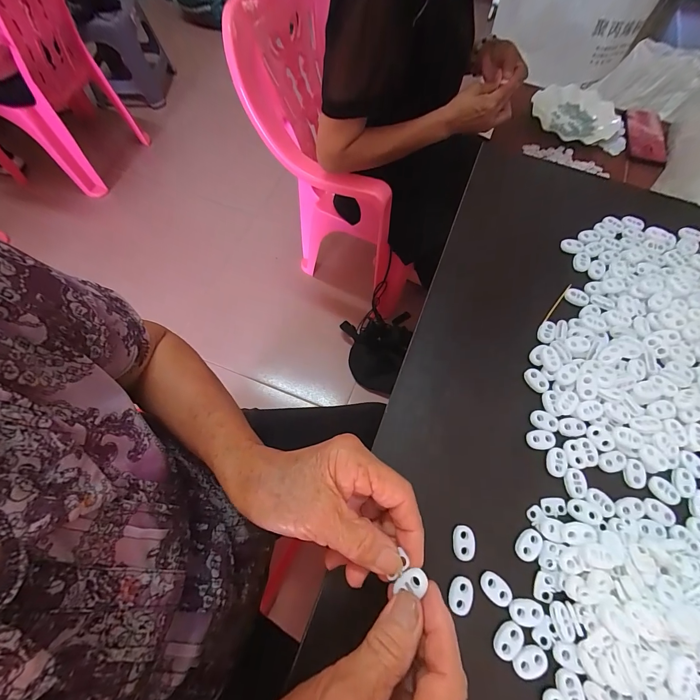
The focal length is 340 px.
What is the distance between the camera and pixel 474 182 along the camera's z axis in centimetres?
40.3

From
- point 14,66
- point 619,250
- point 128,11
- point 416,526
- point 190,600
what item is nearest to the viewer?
point 416,526

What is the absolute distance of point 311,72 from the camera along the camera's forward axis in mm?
937

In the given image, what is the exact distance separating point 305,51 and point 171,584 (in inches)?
45.78

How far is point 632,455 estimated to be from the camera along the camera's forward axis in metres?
0.274

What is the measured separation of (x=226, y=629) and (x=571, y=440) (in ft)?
1.096

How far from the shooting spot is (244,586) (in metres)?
0.323

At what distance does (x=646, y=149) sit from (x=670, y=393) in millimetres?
789

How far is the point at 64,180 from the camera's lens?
167.7cm

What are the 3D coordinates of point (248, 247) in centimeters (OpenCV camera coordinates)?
(-60.2, -61.0, 203.7)

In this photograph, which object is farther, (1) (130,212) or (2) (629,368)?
(1) (130,212)

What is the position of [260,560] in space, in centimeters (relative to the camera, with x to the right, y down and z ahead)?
(-9.5, 22.4, 36.3)

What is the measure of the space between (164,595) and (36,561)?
8.7cm

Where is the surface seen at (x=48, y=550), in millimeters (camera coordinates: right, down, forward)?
(-161, 107, 183)

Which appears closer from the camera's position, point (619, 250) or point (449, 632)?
point (449, 632)

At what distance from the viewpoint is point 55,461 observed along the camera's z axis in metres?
0.188

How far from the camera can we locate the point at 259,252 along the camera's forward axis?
203.9 centimetres

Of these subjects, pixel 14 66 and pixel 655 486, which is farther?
pixel 14 66

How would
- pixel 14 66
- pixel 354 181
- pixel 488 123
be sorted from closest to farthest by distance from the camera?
1. pixel 488 123
2. pixel 354 181
3. pixel 14 66

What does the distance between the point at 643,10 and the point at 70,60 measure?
1858mm

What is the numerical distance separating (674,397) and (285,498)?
0.326m

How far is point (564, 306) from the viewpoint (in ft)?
1.088

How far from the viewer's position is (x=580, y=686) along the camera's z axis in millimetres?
219
